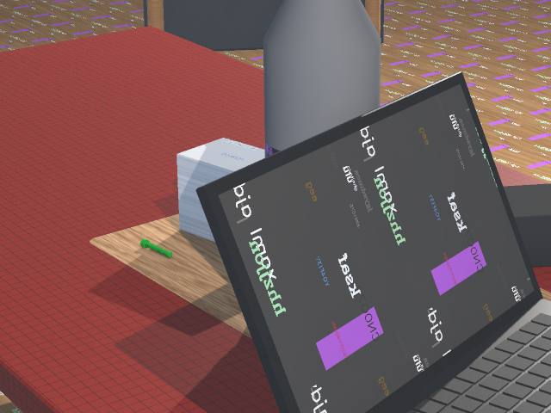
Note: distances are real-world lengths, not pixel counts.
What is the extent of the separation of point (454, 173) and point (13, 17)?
4.312 m

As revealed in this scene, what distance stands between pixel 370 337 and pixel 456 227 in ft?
0.473

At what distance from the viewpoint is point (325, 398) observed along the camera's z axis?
94.6cm

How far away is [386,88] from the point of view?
435.4cm

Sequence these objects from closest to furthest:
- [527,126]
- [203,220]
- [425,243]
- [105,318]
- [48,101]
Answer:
[425,243] → [105,318] → [203,220] → [48,101] → [527,126]

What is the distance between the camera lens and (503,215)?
3.742 feet

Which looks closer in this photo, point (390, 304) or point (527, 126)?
point (390, 304)

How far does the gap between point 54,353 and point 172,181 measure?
37.9 centimetres

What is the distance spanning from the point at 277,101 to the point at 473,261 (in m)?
0.197

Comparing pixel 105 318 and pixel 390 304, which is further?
pixel 105 318

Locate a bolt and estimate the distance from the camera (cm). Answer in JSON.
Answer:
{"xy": [155, 248], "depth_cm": 127.9}

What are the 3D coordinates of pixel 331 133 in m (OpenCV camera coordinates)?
(0.039, -0.051, 1.007)

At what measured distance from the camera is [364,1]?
8.196 ft

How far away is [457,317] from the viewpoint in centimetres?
106.9

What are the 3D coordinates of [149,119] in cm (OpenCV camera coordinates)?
(-14.5, -10.0, 164.1)

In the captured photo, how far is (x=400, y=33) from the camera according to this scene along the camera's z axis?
4.948m

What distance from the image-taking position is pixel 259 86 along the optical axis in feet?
5.762

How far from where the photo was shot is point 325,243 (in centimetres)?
97.9
